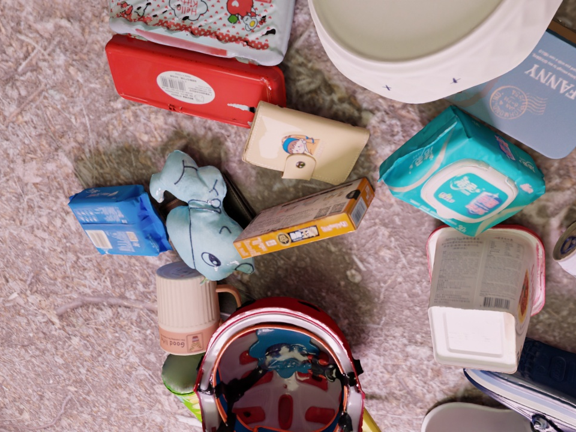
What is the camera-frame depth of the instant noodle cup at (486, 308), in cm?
54.7
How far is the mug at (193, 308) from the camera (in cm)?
74.4
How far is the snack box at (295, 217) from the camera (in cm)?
61.0
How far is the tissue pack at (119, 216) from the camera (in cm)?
73.5
